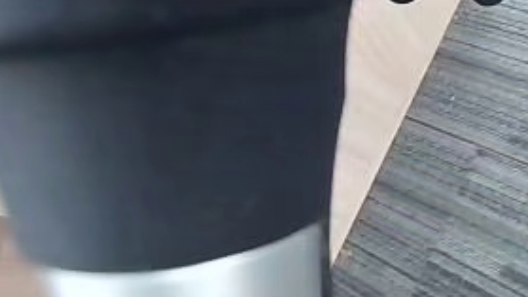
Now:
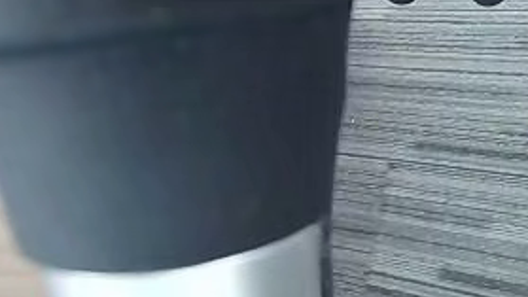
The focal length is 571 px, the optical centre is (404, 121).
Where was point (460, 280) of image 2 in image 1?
[522, 283]
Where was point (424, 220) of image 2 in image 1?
[500, 214]
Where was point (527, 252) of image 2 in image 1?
out of view
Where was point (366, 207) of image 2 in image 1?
[445, 186]
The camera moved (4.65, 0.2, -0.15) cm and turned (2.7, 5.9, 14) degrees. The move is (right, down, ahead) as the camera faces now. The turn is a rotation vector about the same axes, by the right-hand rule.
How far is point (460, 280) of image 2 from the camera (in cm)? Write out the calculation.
Match in image 1: (522, 283)
Lens distortion: small
Corrected for the turn = (522, 283) rotated by (-2.7, -5.9, -14) degrees = (502, 283)
Parallax in x = 502 - 460 = 42 px
Pixels from centre = 502 - 404 = 98 px
Depth = (focal length * move right - pixels from centre * move ahead) / parallax = (571 * 4.65 - 98 * (-0.15)) / 42 = (2655.15 - (-14.7)) / 42 = 2669.85 / 42 = 63.6 cm
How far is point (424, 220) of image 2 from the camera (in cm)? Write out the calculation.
Match in image 1: (500, 214)
Lens distortion: small
Corrected for the turn = (500, 214) rotated by (-2.7, -5.9, -14) degrees = (464, 221)
Parallax in x = 464 - 424 = 40 px
Pixels from centre = 464 - 404 = 60 px
Depth = (focal length * move right - pixels from centre * move ahead) / parallax = (571 * 4.65 - 60 * (-0.15)) / 40 = (2655.15 - (-9)) / 40 = 2664.15 / 40 = 66.6 cm
